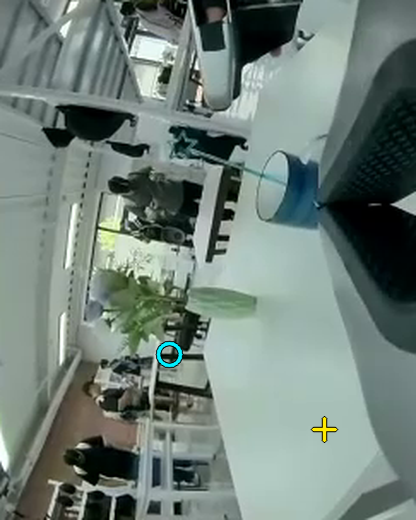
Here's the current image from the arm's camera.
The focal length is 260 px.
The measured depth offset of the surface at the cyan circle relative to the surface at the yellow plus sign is 3.09 m.
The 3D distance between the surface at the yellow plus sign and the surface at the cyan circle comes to 3.32 m.
